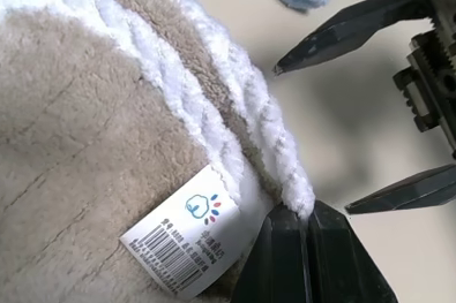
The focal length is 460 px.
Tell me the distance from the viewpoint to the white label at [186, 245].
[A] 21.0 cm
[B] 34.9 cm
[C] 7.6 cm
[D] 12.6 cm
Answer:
[D]
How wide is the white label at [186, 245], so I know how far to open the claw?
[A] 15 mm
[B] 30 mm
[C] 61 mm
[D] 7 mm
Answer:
[B]
